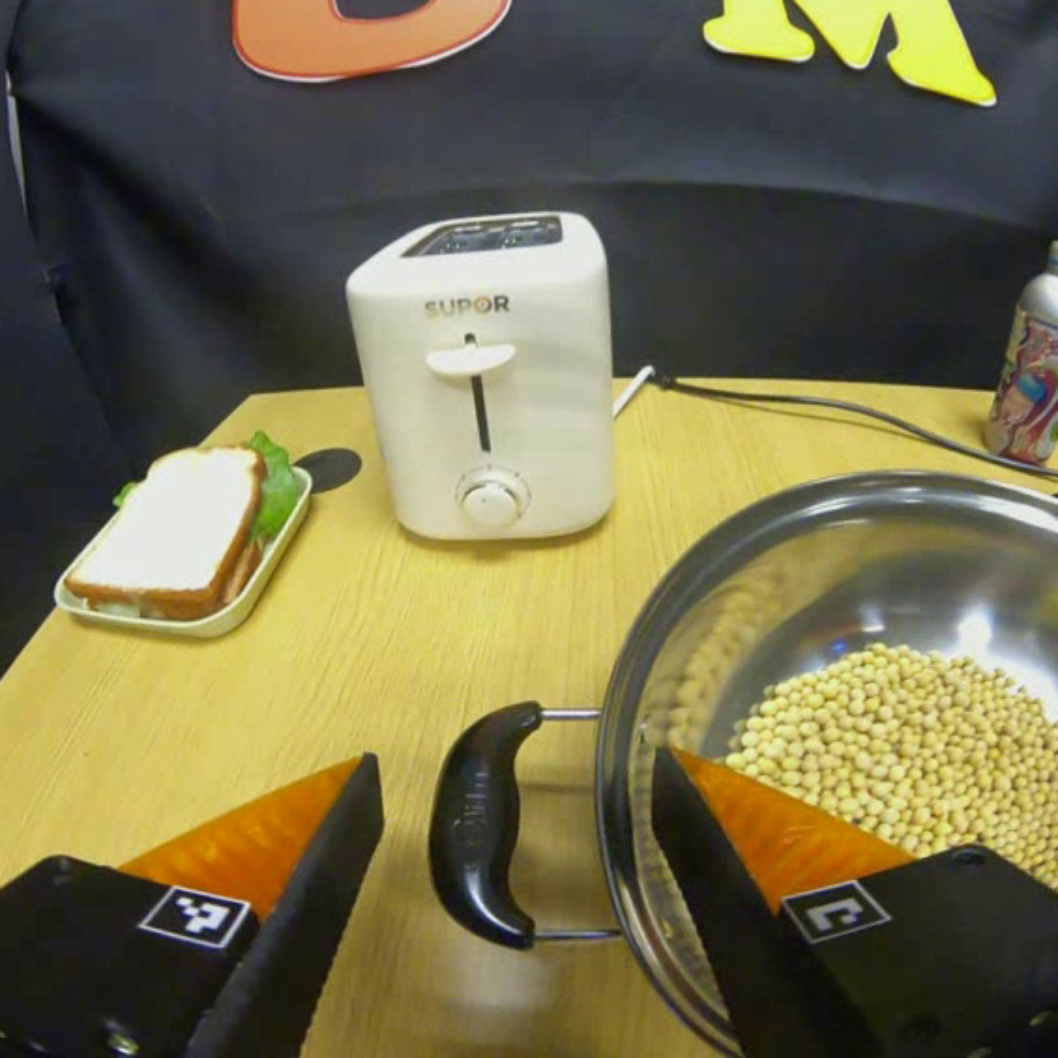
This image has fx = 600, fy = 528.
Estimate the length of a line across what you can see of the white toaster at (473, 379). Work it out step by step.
True size ≈ 10.6 cm
Edges: (367, 390), (611, 367)
Apparent size = √((611 − 367)² + (390 − 367)²) = 245 px
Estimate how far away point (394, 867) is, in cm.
16.5
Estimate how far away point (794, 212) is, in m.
0.458
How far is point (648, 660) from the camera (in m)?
0.164
